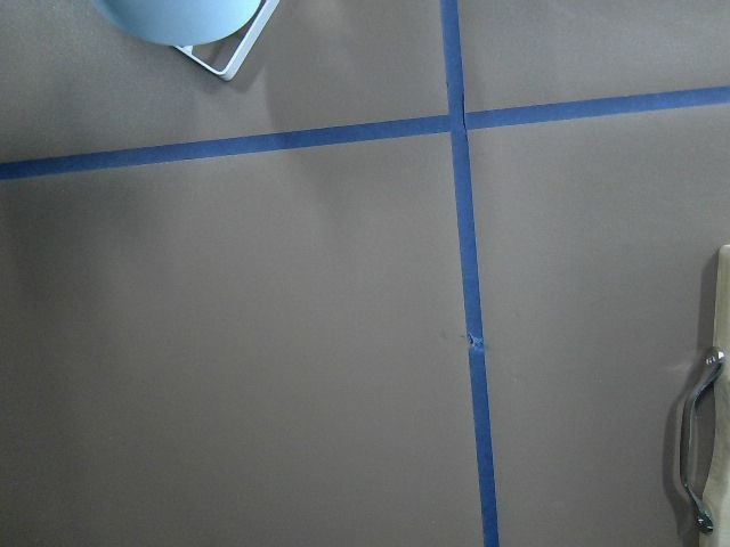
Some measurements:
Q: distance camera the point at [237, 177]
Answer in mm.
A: about 318 mm
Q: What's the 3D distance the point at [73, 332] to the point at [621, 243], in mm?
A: about 341 mm
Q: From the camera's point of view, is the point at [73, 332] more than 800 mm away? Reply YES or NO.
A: NO
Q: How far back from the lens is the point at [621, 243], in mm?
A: about 319 mm
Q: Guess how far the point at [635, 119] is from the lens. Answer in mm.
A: about 310 mm
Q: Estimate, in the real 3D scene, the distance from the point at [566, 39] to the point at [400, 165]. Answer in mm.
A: about 119 mm
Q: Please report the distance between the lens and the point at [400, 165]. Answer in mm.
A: about 316 mm
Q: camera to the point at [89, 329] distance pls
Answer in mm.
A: about 331 mm
